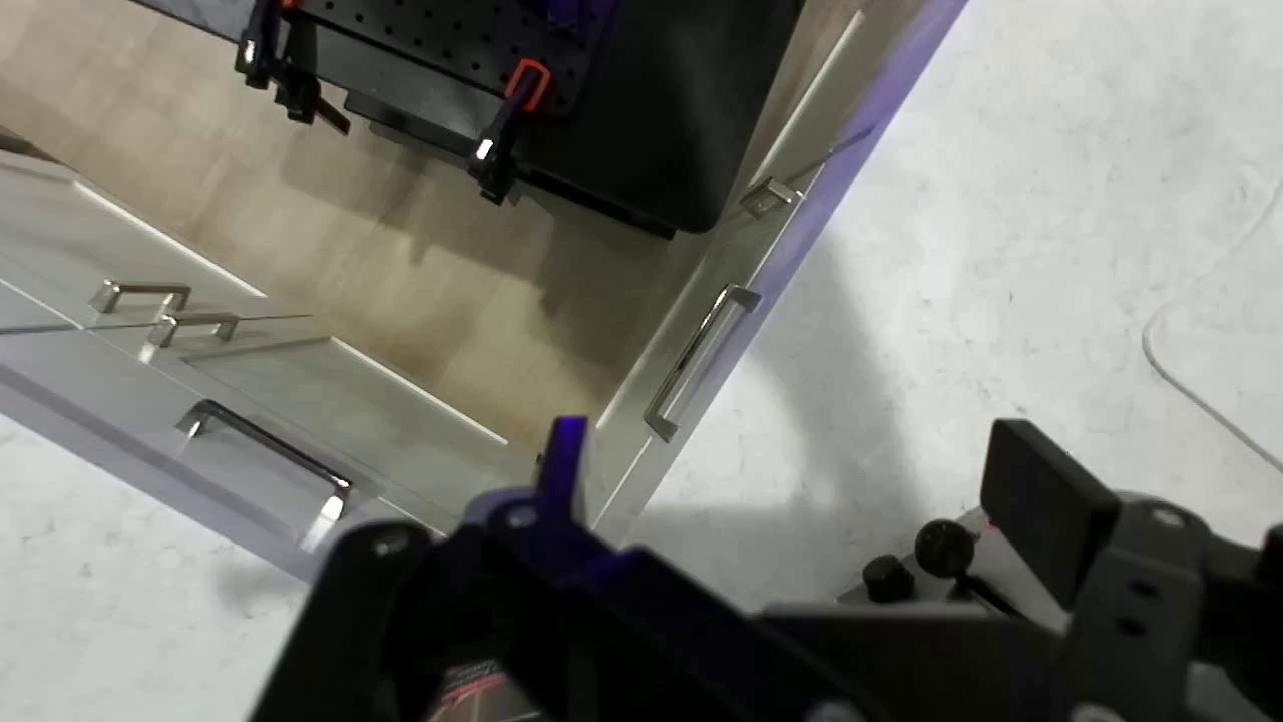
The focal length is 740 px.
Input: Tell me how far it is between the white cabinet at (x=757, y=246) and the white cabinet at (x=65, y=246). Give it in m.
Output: 0.801
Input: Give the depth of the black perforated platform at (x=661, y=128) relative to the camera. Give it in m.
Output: 0.664
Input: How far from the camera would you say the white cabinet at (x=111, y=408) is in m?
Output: 0.556
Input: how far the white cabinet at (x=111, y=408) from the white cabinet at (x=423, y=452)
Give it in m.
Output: 0.403
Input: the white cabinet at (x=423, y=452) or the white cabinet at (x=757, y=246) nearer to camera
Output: white cabinet at (x=757, y=246)
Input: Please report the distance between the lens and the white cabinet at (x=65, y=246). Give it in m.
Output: 0.859
